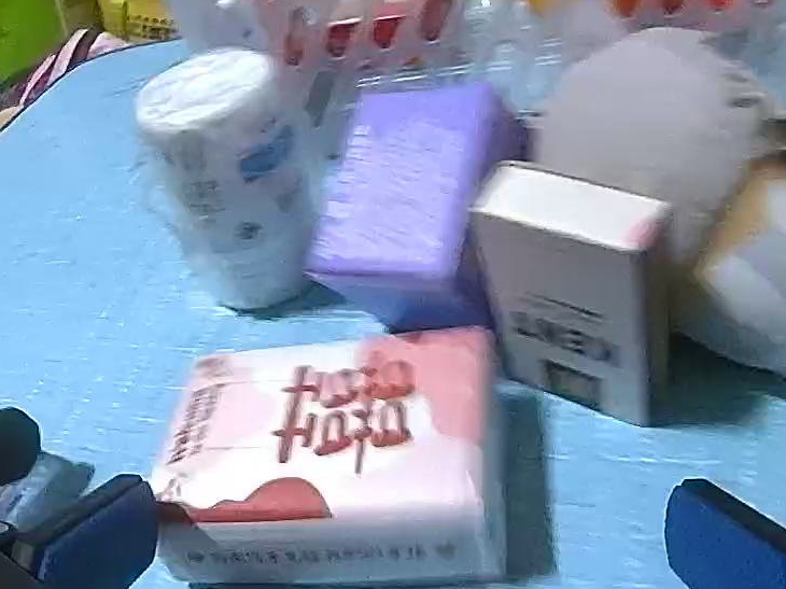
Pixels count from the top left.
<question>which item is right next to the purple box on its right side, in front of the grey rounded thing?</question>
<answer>the white KENT box</answer>
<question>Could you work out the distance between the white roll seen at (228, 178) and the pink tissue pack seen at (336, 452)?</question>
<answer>about 8.4 cm</answer>
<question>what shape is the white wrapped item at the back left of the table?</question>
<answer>roughly a cylinder</answer>
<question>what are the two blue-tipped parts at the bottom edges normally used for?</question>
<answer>gripping objects</answer>
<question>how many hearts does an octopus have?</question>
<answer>three</answer>
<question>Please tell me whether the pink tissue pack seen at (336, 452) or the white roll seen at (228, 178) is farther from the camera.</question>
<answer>the white roll</answer>
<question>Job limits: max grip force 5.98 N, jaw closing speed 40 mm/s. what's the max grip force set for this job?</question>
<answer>5.98 N</answer>
